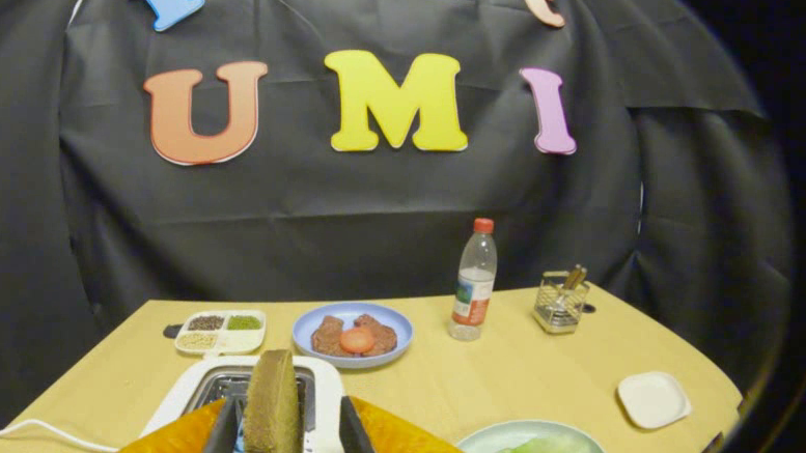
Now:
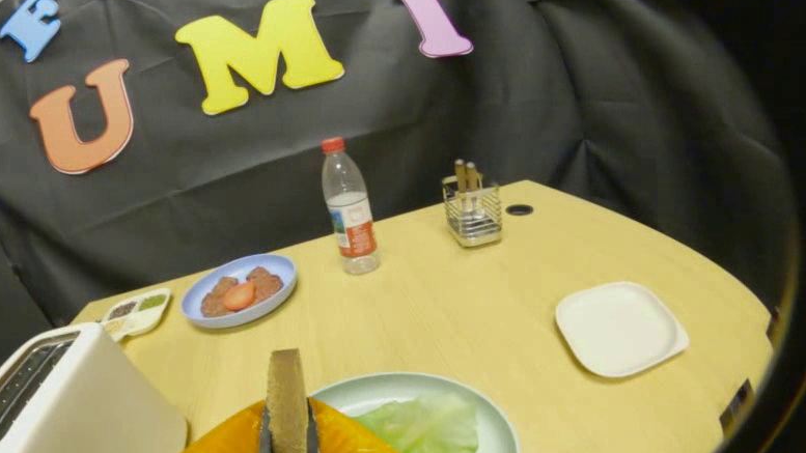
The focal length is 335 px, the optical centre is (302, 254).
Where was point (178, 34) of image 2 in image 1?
[328, 58]
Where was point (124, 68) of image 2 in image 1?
[262, 74]
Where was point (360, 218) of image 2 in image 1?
[485, 294]
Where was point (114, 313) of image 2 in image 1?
[195, 323]
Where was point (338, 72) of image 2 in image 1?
[463, 144]
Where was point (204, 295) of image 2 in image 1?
[312, 331]
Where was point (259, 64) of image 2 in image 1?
[396, 115]
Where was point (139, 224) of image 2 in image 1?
[230, 237]
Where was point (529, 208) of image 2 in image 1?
[592, 308]
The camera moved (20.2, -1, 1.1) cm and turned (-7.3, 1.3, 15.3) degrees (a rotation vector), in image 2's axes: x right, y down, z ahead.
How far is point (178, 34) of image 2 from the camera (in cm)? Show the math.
In image 1: (328, 58)
Lens distortion: too large to triangulate
Estimated depth ≈ 61.9 cm
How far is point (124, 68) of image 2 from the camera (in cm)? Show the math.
In image 1: (262, 74)
Lens distortion: too large to triangulate
Estimated depth ≈ 63.5 cm
